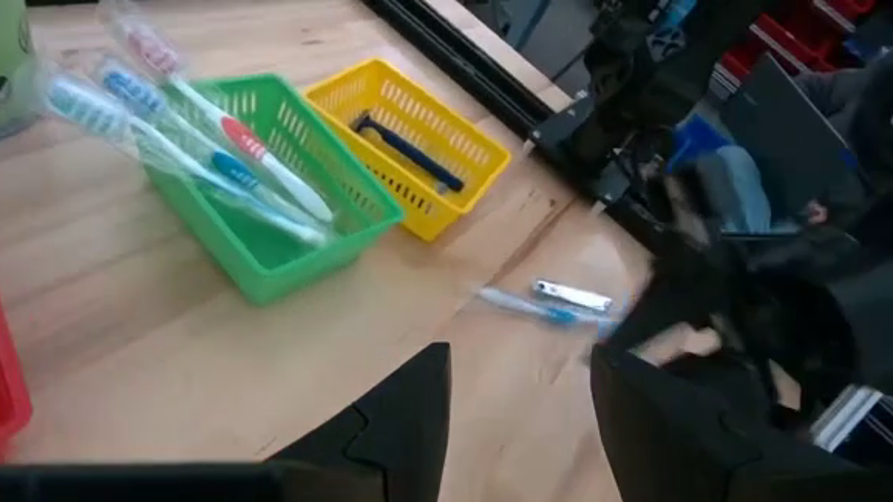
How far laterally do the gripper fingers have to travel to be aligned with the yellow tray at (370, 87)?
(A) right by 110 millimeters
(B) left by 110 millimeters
B
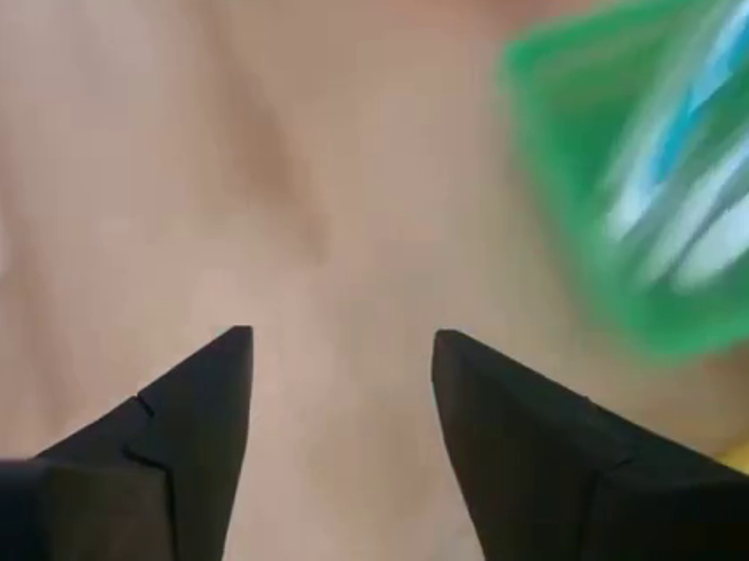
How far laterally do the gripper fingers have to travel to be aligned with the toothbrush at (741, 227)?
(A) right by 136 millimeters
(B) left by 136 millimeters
A
